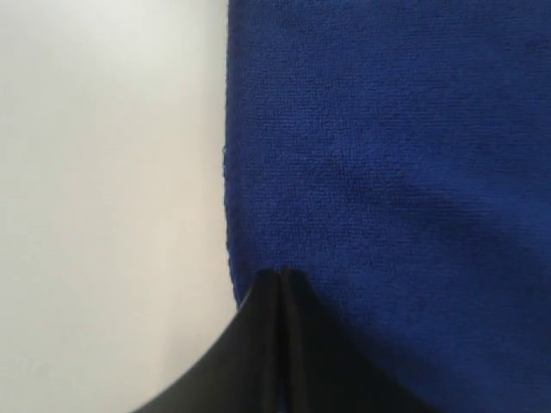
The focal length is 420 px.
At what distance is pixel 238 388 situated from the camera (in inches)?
2.54

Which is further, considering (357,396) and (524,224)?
(524,224)

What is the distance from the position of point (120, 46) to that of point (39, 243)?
0.076m

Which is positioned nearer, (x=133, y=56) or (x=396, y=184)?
(x=396, y=184)

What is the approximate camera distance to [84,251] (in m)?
0.144

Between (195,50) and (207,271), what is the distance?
3.11 inches

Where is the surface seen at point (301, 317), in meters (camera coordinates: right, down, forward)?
(0.006, 0.027, 0.088)

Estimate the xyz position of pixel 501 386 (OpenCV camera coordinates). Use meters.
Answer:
(0.065, 0.057, 0.123)

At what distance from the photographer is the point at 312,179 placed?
134 mm

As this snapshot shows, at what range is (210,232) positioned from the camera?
0.140m

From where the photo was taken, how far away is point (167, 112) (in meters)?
0.150

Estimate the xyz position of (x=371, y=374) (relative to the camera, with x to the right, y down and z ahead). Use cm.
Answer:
(1.6, 3.0, 6.9)

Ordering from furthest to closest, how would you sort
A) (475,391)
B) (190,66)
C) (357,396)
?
(190,66)
(475,391)
(357,396)

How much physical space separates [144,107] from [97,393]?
9.5cm

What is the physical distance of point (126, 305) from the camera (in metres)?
0.138

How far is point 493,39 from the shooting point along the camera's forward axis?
14.3 centimetres

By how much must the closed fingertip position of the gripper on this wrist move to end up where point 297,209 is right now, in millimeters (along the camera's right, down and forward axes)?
(6, -25, 13)

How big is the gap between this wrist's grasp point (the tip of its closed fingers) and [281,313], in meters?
0.028

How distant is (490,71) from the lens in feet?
0.464

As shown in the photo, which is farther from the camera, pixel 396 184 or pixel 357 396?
pixel 396 184

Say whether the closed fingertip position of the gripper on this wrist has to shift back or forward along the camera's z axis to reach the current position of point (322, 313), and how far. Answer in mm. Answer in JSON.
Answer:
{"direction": "back", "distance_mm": 30}

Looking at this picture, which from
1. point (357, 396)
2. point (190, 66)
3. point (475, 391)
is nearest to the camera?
point (357, 396)

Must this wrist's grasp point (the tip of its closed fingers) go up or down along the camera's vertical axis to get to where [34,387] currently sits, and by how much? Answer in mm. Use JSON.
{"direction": "down", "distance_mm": 32}

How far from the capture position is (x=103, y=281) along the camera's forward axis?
0.141 metres

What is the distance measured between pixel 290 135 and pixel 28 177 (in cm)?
9.5

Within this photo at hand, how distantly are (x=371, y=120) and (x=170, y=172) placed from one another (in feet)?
0.228
